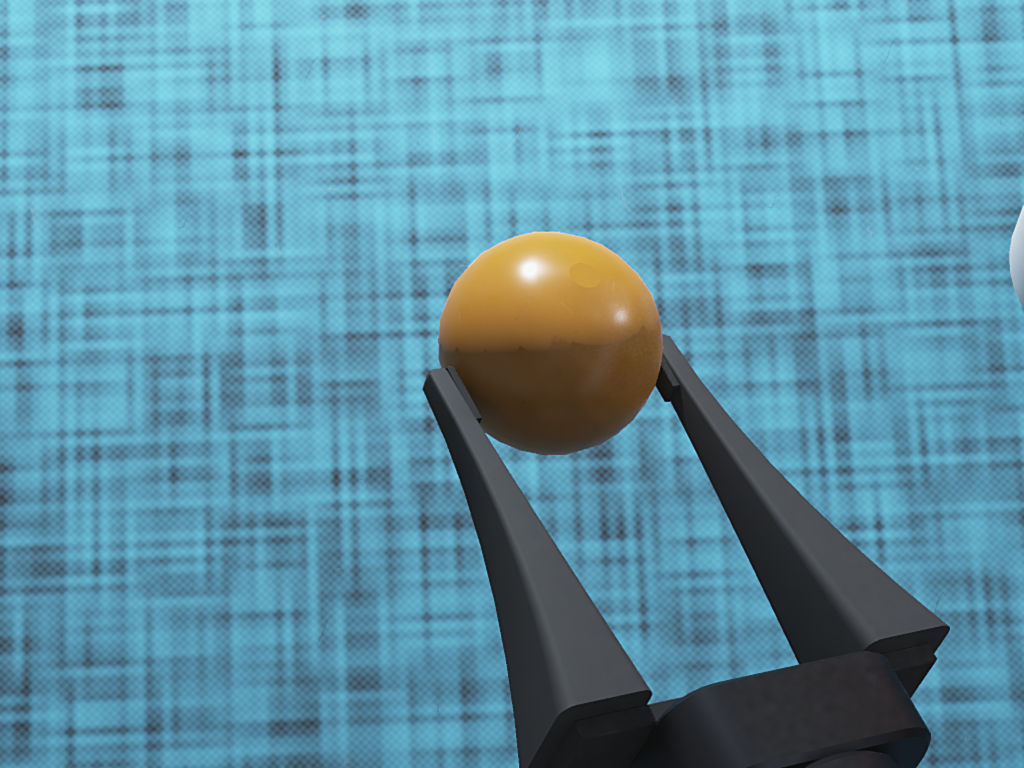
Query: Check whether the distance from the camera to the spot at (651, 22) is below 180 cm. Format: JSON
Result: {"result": true}
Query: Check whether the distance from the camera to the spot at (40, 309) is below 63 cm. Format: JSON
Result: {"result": false}
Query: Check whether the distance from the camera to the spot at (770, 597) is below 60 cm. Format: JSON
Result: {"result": false}
